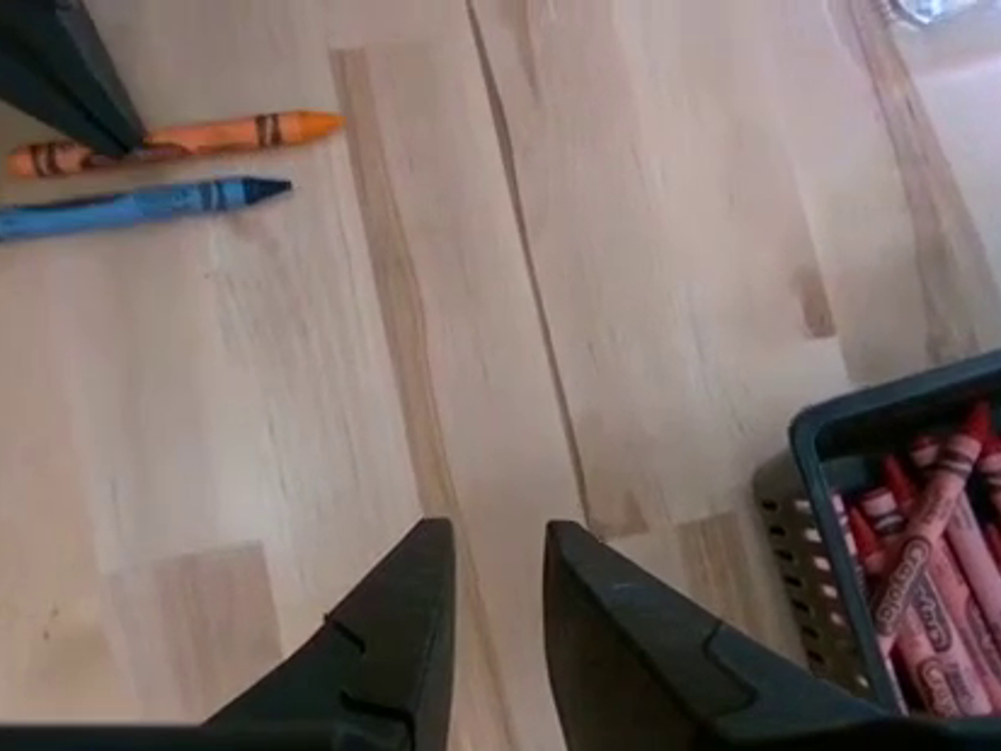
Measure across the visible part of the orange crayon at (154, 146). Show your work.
True size ≈ 9.2 cm
Edge pixels: (8, 165), (342, 122)
Size in the image = √((342 − 8)² + (165 − 122)²) = 337 px
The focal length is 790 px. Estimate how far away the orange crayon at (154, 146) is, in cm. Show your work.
Distance = focal length × true size / size in the image = 790 × 9.2 / 337 = 21.6 cm
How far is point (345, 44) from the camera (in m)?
0.23
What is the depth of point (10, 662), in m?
0.20
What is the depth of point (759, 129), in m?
0.24
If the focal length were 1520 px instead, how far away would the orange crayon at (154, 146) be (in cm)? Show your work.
Distance = focal length × true size / size in the image = 1520 × 9.2 / 337 = 41.5 cm
